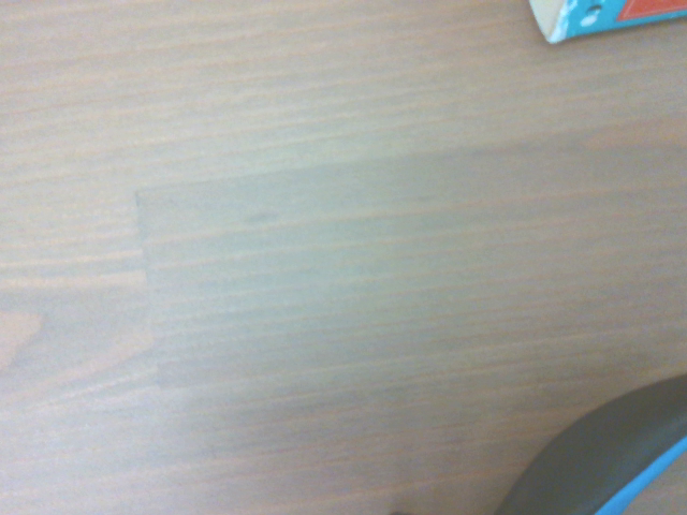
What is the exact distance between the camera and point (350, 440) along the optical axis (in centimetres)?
16.1

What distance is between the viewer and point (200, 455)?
0.160 metres

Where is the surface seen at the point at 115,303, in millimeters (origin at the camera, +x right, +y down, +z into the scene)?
(-57, 13, 162)

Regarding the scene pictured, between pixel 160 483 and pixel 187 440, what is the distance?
0.46 inches

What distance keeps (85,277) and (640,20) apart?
151 millimetres

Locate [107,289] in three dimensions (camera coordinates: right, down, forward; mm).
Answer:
(-59, 9, 162)

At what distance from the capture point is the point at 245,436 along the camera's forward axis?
0.526ft

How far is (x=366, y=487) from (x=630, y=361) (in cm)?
7.2

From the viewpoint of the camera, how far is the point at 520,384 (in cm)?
16.2

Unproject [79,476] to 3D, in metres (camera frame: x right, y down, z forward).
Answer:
(-0.064, 0.055, 0.159)

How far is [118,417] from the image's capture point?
16.0 centimetres

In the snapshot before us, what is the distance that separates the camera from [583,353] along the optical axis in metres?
0.163

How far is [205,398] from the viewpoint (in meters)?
0.161

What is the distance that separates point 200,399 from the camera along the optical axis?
0.528ft

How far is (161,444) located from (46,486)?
0.029 metres

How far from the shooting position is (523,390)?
16.2 cm
